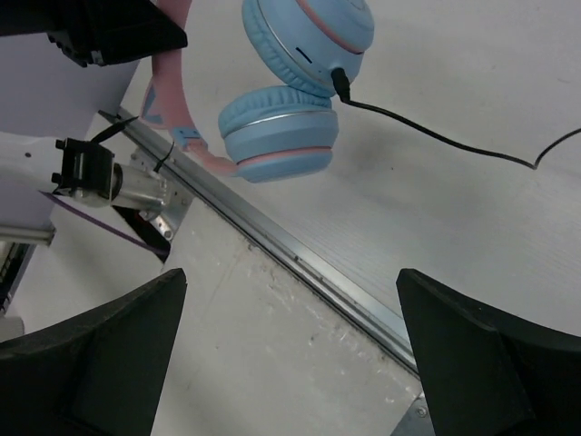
Question: Let me know whether the blue ear cup at [279, 131] exceeds 0.03 meters in width.
Answer: Yes.

Question: Camera-to-blue ear cup at [279, 131] range?
Answer: Approximately 0.219 meters.

